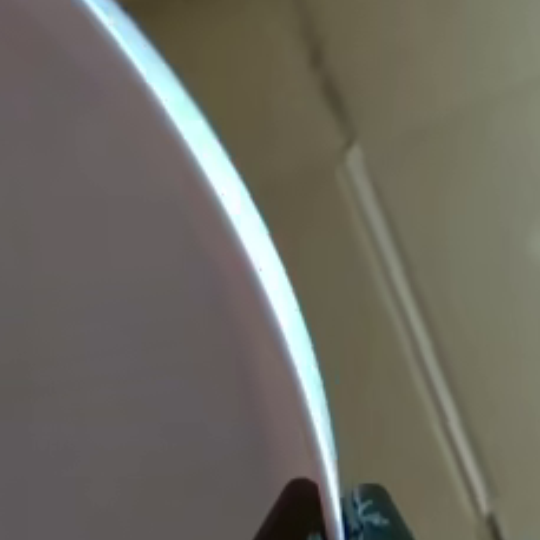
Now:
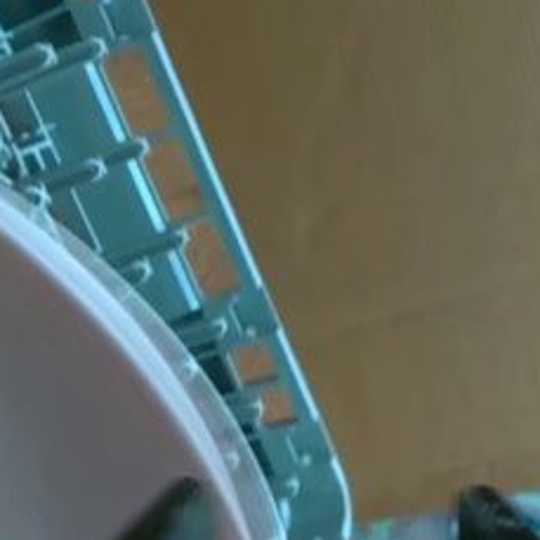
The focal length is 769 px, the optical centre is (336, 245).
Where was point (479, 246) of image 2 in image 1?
out of view
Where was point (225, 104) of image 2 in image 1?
out of view
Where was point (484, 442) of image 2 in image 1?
out of view
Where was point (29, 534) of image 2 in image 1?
out of view
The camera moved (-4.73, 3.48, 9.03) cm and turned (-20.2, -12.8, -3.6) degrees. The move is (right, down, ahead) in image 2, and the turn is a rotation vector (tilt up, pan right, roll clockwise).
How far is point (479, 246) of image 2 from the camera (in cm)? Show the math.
Same point in image 1: out of view, so can't triangulate
Depth ≈ 69.0 cm
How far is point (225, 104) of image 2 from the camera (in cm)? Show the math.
Same point in image 1: out of view, so can't triangulate
Depth ≈ 68.9 cm
